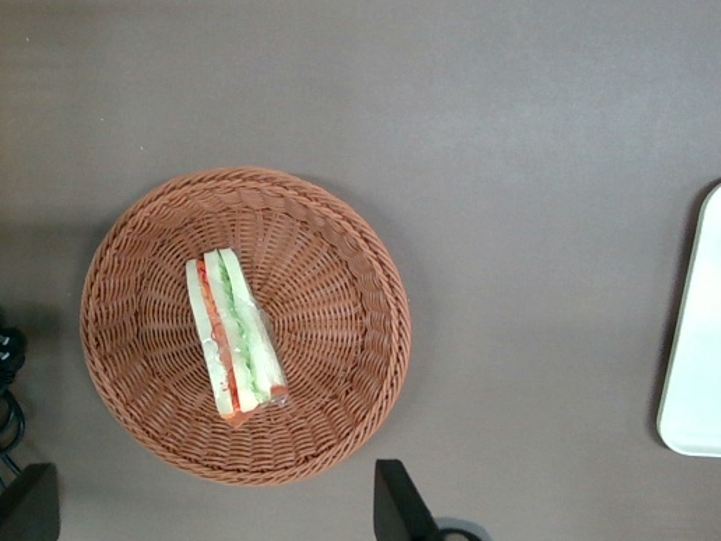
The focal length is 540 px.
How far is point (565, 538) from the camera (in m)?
0.562
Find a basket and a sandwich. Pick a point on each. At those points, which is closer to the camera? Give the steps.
Basket: pixel (331, 417), depth ≈ 51.9 cm
Sandwich: pixel (235, 337), depth ≈ 43.6 cm
Comparison: 43.6 < 51.9
Closer: sandwich
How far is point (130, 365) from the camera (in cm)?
52.4
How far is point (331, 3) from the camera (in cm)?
46.4
